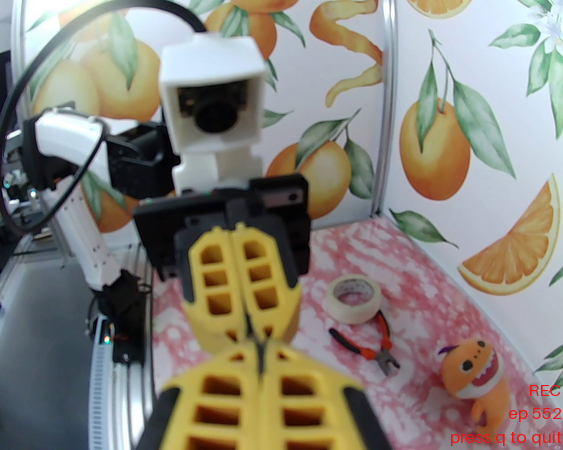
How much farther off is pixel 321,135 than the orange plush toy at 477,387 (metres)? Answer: About 0.498 metres
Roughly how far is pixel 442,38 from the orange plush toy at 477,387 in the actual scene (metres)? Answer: About 0.744 metres
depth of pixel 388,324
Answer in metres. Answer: About 0.509 metres
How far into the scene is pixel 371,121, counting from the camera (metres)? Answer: About 0.808 metres
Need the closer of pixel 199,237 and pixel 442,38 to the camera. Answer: Pixel 199,237
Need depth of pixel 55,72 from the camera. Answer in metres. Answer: About 0.513 metres
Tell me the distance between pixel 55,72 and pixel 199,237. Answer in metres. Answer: About 0.718 metres
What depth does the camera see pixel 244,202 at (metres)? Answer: About 0.147 metres
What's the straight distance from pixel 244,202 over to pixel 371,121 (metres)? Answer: About 0.786 metres
